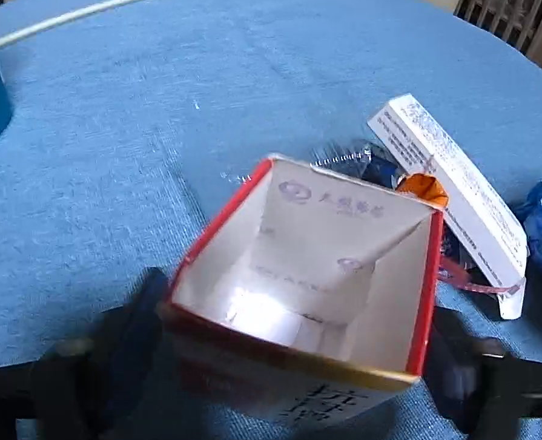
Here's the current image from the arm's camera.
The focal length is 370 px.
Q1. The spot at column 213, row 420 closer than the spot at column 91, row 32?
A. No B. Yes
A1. B. Yes

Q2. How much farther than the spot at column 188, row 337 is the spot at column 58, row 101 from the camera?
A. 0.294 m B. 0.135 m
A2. B. 0.135 m

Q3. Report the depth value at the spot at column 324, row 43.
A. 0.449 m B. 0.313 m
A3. B. 0.313 m

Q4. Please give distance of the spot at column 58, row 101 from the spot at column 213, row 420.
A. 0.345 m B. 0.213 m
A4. B. 0.213 m

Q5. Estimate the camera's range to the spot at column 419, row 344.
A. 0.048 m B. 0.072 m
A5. B. 0.072 m

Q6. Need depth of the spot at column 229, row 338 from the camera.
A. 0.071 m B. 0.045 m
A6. A. 0.071 m

